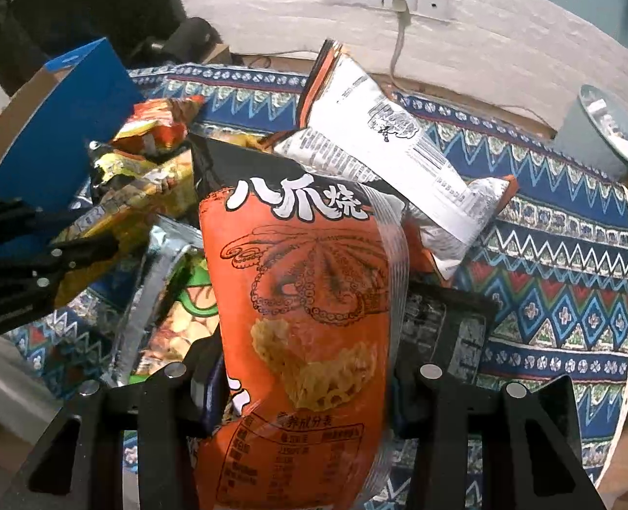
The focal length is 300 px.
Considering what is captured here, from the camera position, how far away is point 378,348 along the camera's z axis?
81mm

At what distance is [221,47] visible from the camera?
79.1cm

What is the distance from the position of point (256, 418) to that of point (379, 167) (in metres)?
0.12

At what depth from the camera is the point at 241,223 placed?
7.7cm

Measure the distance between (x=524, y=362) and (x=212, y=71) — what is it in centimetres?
42.9

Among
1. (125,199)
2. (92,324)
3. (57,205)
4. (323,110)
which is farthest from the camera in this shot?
(57,205)

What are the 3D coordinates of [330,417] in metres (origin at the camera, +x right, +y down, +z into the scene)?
(0.005, 0.045, 0.074)

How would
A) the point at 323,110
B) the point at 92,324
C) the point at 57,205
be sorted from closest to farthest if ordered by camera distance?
the point at 323,110 → the point at 92,324 → the point at 57,205

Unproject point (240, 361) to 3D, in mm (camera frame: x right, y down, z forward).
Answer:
(-19, 28, 74)

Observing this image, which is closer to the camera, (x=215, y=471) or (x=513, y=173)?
(x=215, y=471)

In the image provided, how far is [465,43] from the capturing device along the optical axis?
1.804 ft

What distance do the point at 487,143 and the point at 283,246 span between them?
24.4 centimetres

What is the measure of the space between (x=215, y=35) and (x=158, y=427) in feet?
3.61

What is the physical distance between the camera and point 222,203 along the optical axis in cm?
7.9

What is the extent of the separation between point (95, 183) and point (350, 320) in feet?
0.75

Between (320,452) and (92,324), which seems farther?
(92,324)

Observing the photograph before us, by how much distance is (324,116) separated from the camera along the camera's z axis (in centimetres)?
14.6

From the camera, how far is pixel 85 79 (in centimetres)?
21.9

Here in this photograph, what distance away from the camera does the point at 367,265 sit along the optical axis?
85 millimetres

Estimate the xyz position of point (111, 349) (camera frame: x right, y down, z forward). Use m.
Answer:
(-0.171, 0.083, 0.204)

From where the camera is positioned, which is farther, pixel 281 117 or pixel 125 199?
pixel 281 117

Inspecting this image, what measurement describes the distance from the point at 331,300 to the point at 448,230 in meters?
0.09

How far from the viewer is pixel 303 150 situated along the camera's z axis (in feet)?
0.49
